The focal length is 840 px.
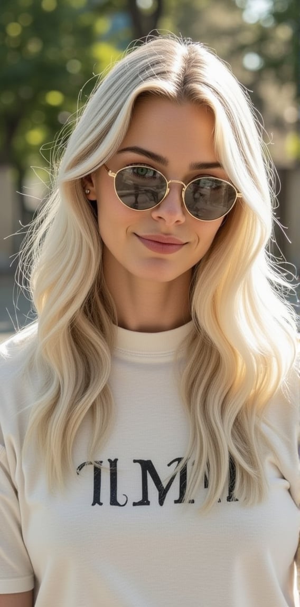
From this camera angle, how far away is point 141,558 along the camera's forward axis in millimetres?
2037

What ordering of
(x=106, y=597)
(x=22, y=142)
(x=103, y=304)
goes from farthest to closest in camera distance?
(x=22, y=142)
(x=103, y=304)
(x=106, y=597)

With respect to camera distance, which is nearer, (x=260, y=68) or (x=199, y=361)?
(x=199, y=361)

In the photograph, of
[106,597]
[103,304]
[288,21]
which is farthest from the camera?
[288,21]

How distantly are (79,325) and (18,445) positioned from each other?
1.27ft

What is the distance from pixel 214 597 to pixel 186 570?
95 mm

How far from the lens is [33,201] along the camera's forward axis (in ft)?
146

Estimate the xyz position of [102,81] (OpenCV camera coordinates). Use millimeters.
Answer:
(-133, -616, 2340)

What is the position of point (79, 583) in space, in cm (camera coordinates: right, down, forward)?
(-17, 68, 204)

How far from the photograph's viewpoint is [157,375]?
2.29 meters

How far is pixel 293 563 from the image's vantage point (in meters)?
2.16

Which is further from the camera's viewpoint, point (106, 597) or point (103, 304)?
point (103, 304)

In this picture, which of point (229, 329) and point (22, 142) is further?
point (22, 142)

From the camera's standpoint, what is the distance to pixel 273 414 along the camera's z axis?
2.26 m

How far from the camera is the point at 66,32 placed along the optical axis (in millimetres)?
22609

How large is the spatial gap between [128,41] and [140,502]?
1039 inches

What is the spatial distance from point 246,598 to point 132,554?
31cm

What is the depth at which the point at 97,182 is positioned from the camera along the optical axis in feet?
7.50

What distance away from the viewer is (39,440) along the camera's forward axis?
2.17m

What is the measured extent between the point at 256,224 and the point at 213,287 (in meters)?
0.21

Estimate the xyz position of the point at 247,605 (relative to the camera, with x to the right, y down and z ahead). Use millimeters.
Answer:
(242, 747, 2084)

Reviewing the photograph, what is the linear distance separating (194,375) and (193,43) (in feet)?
3.39

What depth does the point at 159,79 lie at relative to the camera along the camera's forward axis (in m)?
2.19
